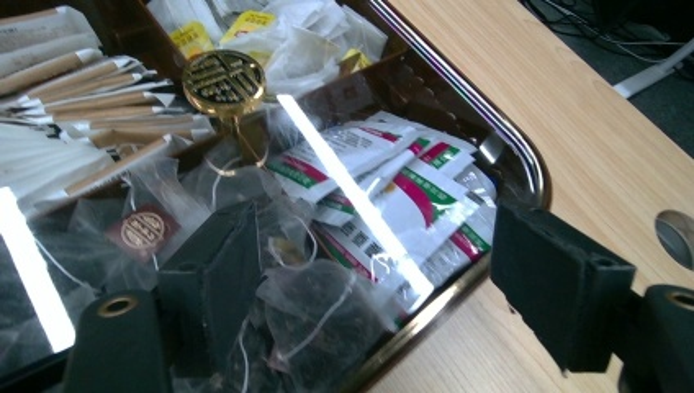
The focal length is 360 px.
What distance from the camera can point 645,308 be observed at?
61mm

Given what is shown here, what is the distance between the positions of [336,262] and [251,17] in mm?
163

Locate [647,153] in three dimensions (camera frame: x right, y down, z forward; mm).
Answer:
(258, -37, 303)

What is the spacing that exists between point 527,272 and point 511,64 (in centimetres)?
29.7

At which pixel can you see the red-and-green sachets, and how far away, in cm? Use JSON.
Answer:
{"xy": [393, 189], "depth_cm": 18.6}

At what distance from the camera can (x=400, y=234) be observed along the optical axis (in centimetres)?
17.4

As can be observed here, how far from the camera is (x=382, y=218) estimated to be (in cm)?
17.8

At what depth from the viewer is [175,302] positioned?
0.064m

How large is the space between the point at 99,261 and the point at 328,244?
95 millimetres

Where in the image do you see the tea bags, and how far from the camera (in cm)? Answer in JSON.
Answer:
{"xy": [311, 311], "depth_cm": 14.1}

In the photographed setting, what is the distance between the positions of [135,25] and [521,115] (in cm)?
29.1

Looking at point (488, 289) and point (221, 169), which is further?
point (488, 289)

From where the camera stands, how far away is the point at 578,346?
0.068 metres

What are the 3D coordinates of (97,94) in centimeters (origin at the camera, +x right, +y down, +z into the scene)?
(-13.0, -5.4, 18.5)

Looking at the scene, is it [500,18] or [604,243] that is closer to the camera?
[604,243]

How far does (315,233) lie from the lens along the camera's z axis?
15.4 cm

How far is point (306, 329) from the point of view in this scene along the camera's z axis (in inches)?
5.48

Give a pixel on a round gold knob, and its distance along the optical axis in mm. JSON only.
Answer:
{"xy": [223, 77], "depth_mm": 144}

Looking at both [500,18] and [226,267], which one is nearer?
[226,267]

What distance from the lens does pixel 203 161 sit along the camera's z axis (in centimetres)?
16.2
